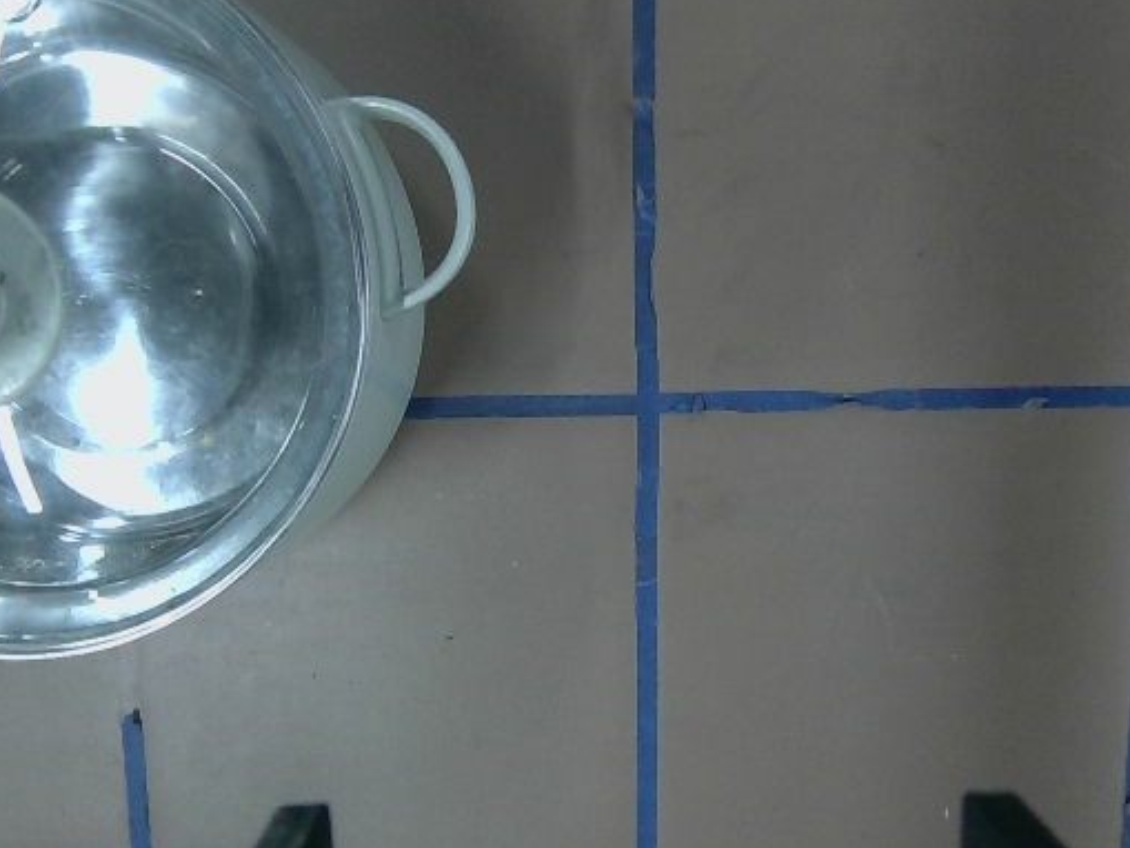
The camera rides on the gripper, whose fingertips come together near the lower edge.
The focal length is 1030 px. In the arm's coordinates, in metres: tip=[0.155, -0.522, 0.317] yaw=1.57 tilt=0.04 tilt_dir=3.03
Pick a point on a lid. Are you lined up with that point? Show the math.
Lid: at (107, 276)
Where the gripper would land: (589, 523)
Error right in the picture ≈ -0.185 m
Error up in the picture ≈ 0.112 m
Picture right, in the arm's axes = (cos(yaw), sin(yaw)) = (cos(1.57), sin(1.57)) = (0.001, 1.000)
Picture up, in the arm's axes = (-sin(yaw), cos(yaw)) = (-1.000, 0.001)
Move = error right × picture right + error up × picture up = -0.185 × (0.001, 1.000) + 0.112 × (-1.000, 0.001) = (-0.112, -0.185) m
Target = tip + move = (0.155, -0.522) + (-0.112, -0.185) = (0.043, -0.707) m
Length of the move = √((-0.112)² + (-0.185)²) = 0.216 m
Lined up (within 0.02 m)? 0.216 ≥ 0.02, so no
